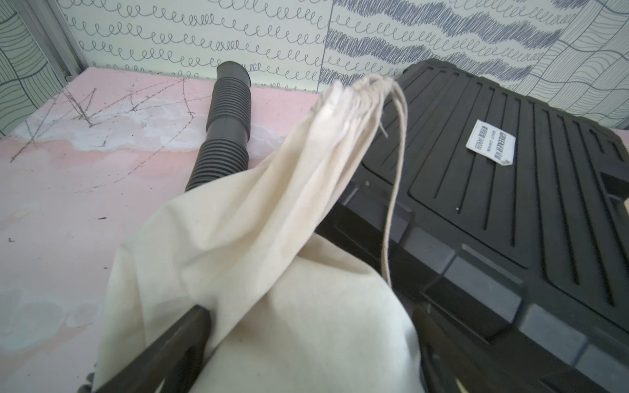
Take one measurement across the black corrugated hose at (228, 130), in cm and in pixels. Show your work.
Physical span: about 4.3 cm
Endpoints: (206, 125), (249, 136)
Apparent span = sqrt((249 - 206)^2 + (136 - 125)^2) = 44 px
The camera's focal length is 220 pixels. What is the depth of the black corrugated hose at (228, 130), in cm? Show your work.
Distance from the camera = focal length * physical span / apparent span = 220 * 4.3 / 44 = 21.5 cm
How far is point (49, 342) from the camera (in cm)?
13.3
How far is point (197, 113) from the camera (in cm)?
29.4
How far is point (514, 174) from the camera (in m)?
0.19
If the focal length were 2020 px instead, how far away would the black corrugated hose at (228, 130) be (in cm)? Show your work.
Distance from the camera = focal length * physical span / apparent span = 2020 * 4.3 / 44 = 197.4 cm
